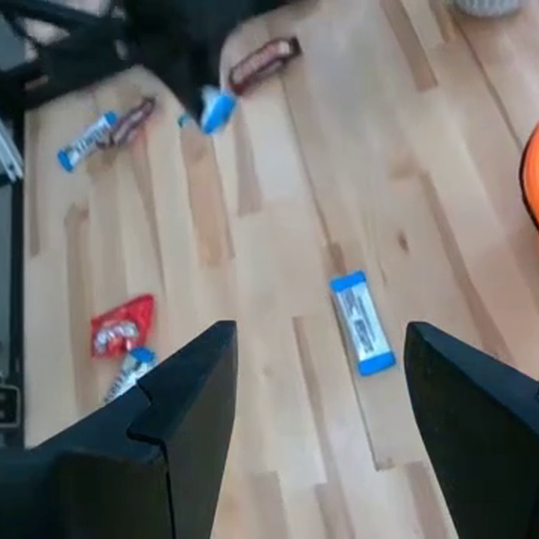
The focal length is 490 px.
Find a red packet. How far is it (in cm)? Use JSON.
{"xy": [119, 327], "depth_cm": 52.1}
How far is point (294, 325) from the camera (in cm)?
48.7
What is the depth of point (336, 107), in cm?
56.1
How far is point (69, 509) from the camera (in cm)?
3.9
